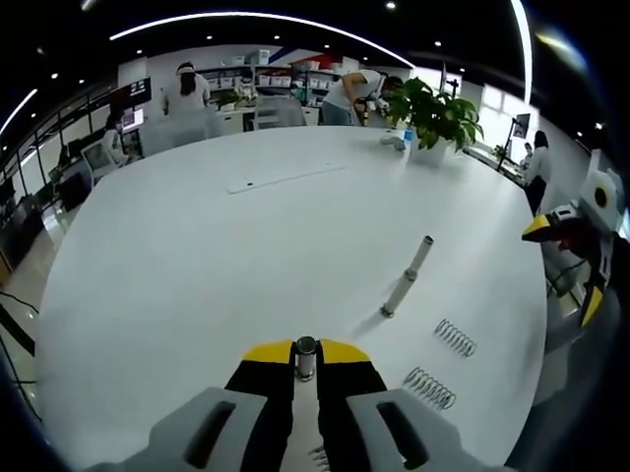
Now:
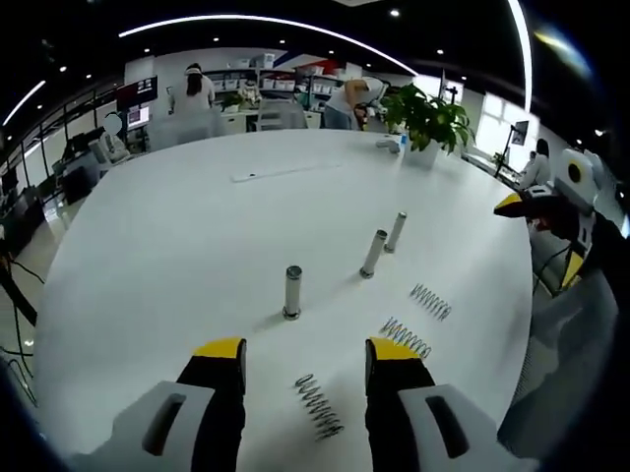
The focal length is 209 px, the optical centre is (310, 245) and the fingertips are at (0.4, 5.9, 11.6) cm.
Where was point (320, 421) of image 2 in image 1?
out of view
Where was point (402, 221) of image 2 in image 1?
[428, 247]
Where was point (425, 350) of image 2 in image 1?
[449, 397]
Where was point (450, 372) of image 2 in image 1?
[471, 416]
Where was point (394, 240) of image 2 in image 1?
[416, 267]
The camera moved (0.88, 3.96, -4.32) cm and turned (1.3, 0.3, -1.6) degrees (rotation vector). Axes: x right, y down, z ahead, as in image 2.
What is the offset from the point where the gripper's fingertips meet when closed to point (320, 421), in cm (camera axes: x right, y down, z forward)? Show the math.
Same point in image 1: out of view, so can't triangulate
Estimated depth ≈ 11.0 cm
Right of the camera ≈ 0.7 cm
Down from the camera ≈ 12.6 cm
Offset = (right, down, depth) - fingertips = (0.7, 12.6, 11.0) - (0.4, 5.9, 11.6) = (0.3, 6.7, -0.6) cm
If I closed now, would that point be between the fingertips? no
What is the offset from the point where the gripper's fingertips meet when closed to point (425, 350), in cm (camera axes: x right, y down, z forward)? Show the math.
Same point in image 1: (449, 397)
Lens distortion: too large to triangulate
Estimated depth ≈ 15.7 cm
Right of the camera ≈ 10.9 cm
Down from the camera ≈ 10.0 cm
Offset = (right, down, depth) - fingertips = (10.9, 10.0, 15.7) - (0.4, 5.9, 11.6) = (10.5, 4.1, 4.1) cm
If I closed now, would that point be between the fingertips? no
